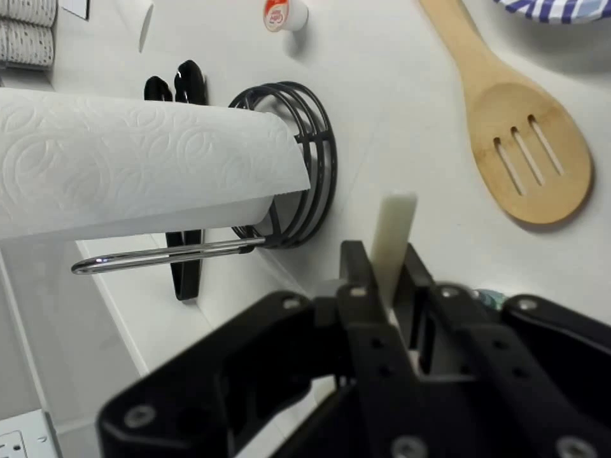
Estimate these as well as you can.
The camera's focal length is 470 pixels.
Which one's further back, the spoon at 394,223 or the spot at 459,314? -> the spoon at 394,223
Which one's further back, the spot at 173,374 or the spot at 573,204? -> the spot at 573,204
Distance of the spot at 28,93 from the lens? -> 11.7 inches
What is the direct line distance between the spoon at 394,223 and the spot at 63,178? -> 8.9 inches
